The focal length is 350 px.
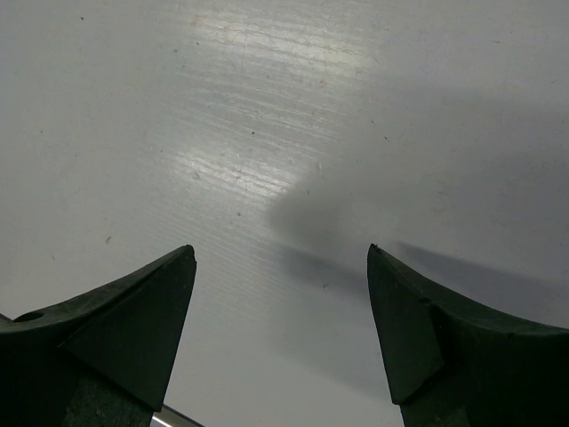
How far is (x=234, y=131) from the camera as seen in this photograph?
0.180 metres

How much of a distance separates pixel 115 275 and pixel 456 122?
8.76 inches

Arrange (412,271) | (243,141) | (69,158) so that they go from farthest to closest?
(69,158) > (243,141) > (412,271)

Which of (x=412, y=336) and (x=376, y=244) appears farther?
(x=376, y=244)

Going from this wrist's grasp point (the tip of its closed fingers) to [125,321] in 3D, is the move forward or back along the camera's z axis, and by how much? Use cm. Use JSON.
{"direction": "back", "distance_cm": 6.1}

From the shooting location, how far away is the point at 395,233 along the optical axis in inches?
6.50

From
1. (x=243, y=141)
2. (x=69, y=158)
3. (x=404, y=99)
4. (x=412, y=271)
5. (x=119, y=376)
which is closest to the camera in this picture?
(x=119, y=376)

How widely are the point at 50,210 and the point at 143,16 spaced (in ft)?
0.484

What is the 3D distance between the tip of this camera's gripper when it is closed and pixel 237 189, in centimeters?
5.4

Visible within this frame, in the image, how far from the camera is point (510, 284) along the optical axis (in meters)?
0.154

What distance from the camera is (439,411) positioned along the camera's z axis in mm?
78

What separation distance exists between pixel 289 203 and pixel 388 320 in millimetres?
83

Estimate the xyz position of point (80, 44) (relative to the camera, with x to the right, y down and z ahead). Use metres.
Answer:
(-0.121, -0.096, 0.199)

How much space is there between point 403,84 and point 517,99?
45 millimetres

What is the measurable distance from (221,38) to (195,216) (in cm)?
9.5

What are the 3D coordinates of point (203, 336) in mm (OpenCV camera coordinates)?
(-56, 79, 221)

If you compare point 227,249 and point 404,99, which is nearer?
point 404,99

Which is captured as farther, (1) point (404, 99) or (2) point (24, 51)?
(2) point (24, 51)

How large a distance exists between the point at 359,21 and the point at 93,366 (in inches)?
6.08

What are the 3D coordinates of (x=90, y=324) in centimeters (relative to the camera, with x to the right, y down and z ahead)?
(-4.2, 2.4, 7.3)

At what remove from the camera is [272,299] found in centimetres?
19.6

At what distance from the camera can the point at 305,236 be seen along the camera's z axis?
18.1 centimetres

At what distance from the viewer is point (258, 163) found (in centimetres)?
18.0

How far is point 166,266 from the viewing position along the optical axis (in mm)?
116

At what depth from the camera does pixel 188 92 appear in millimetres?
183

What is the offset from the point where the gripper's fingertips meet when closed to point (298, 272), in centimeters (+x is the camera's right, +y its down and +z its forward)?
(0.9, 1.4, 3.8)

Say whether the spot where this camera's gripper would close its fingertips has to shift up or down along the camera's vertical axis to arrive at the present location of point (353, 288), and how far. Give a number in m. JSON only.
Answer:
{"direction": "down", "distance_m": 0.021}
